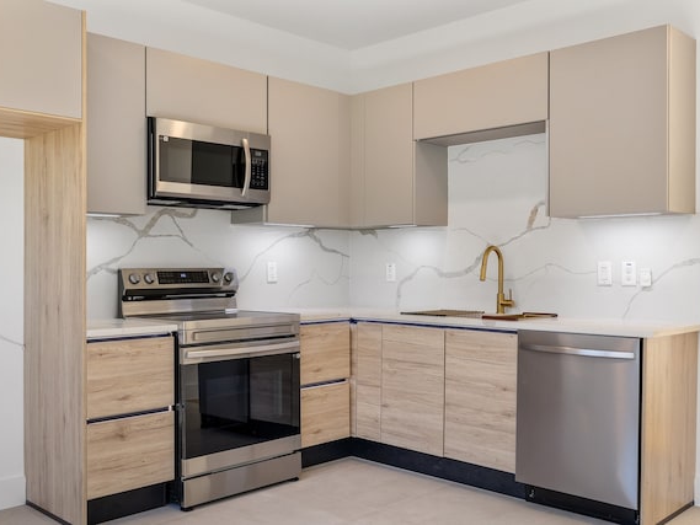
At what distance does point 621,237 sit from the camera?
3.57 m

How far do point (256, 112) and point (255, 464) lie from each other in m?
1.81

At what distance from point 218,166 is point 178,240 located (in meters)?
0.49

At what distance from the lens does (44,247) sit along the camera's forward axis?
320cm

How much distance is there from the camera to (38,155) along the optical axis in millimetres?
3253

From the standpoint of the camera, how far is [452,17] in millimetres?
4209

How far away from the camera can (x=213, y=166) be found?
3644mm

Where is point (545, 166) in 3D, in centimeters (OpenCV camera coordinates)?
(102, -50, 383)

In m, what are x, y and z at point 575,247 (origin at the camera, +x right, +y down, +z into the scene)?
(1.15, -0.08, 3.74)

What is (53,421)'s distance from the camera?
3124 millimetres

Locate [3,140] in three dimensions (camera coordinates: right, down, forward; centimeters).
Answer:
(-157, -55, 328)

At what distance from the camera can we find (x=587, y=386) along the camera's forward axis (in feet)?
10.2

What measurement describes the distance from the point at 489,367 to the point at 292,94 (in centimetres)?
185

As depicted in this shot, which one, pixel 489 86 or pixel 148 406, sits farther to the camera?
pixel 489 86

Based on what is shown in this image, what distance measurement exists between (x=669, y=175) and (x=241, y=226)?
226cm

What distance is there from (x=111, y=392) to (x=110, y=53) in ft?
4.95

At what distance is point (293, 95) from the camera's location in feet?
13.4

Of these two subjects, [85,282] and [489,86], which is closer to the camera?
[85,282]

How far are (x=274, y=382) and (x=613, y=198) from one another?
1.82m

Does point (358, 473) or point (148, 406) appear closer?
point (148, 406)

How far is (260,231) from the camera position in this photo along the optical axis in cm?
430
